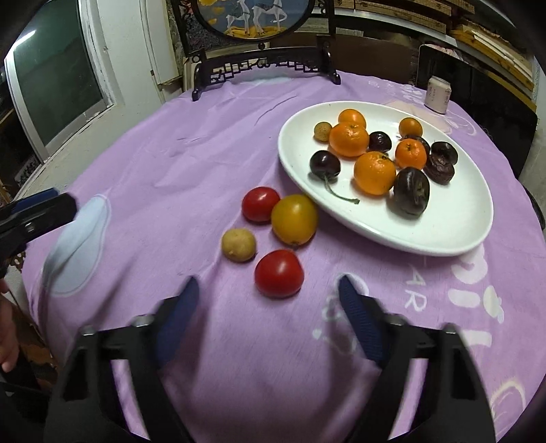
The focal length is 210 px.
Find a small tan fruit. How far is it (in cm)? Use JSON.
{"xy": [238, 244], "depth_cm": 14.6}
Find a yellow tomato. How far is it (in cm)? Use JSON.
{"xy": [293, 219], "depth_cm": 14.3}
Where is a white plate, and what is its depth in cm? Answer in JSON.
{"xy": [443, 235], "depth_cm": 13.9}
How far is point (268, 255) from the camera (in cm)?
13.2
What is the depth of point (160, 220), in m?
0.186
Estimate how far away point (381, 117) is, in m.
0.253
